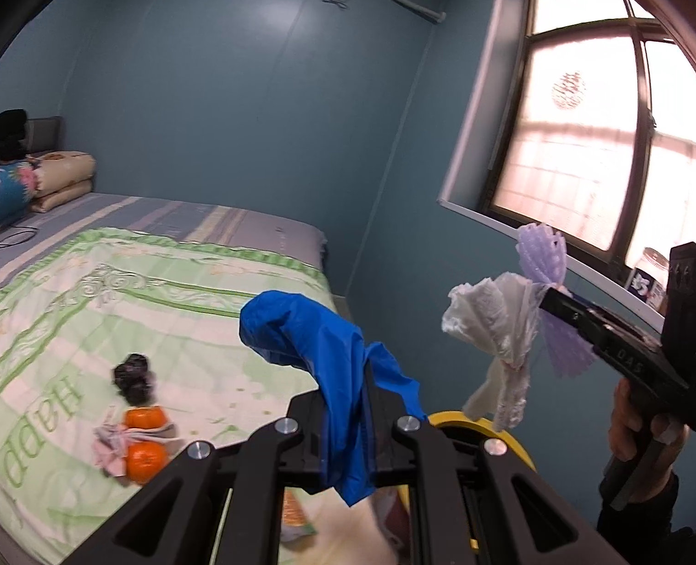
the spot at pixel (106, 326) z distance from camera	0.41 m
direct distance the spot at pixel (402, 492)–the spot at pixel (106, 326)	0.61 m
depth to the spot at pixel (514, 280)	0.18 m
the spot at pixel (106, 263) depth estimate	0.59 m
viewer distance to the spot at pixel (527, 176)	0.78 m
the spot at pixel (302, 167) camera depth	1.62 m
